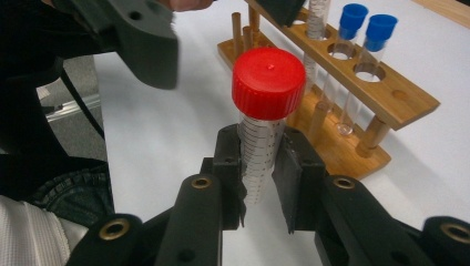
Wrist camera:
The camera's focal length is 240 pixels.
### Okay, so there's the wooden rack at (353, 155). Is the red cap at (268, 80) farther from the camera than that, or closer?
closer

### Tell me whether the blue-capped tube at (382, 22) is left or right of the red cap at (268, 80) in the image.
right

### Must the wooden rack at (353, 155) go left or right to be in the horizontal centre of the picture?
left

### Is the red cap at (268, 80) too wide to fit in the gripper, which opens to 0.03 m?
no

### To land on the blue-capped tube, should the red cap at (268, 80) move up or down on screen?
up

